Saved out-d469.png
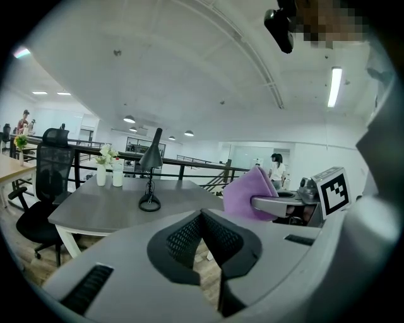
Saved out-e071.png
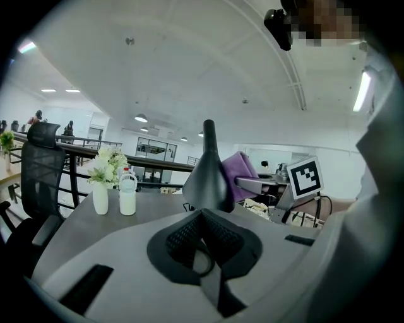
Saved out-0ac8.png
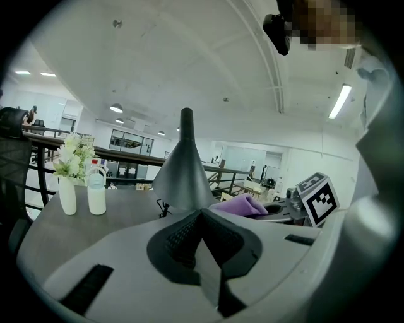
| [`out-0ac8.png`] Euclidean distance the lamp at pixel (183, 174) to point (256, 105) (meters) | 4.06 |
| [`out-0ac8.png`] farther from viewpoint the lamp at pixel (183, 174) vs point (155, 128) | point (155, 128) |
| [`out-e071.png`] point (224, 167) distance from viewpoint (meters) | 0.26 |
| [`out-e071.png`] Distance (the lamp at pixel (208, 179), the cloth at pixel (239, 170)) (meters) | 0.08 |
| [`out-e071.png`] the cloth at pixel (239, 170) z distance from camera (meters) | 0.24 |
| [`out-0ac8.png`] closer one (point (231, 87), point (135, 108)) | point (231, 87) |
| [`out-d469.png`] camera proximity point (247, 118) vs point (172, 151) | point (247, 118) |
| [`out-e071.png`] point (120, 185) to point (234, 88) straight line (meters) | 3.58 |
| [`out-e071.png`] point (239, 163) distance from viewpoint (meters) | 0.23 |
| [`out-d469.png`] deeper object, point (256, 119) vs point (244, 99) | point (256, 119) |
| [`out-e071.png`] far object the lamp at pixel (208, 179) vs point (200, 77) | point (200, 77) |
